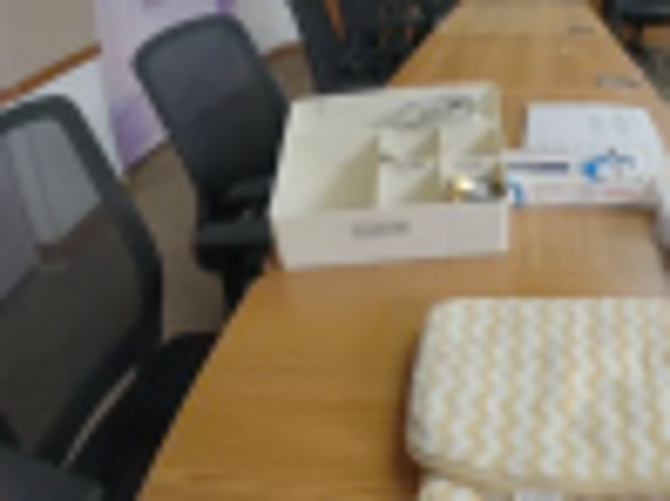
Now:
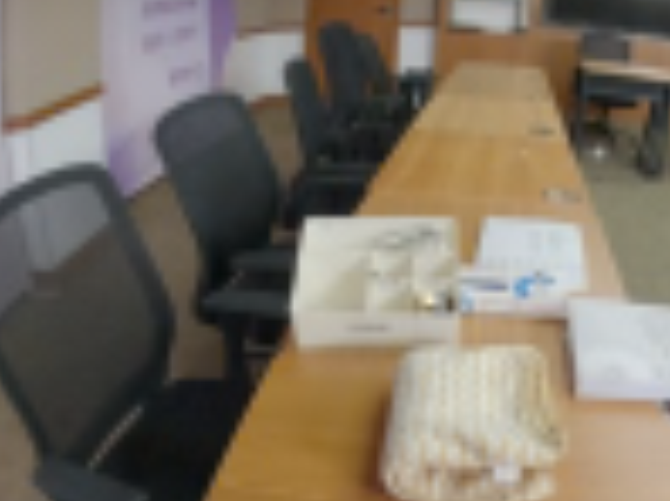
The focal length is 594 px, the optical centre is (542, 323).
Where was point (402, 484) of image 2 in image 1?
[436, 464]
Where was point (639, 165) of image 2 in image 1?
out of view
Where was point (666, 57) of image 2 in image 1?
out of view
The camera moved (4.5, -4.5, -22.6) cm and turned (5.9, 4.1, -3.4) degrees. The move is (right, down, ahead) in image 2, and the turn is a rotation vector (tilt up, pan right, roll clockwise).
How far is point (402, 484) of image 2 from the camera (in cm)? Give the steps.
In image 1: (436, 464)
Lens distortion: too large to triangulate
Estimated depth ≈ 51.9 cm
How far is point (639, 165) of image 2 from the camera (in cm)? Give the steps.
In image 1: out of view, so can't triangulate
Estimated depth ≈ 429.6 cm
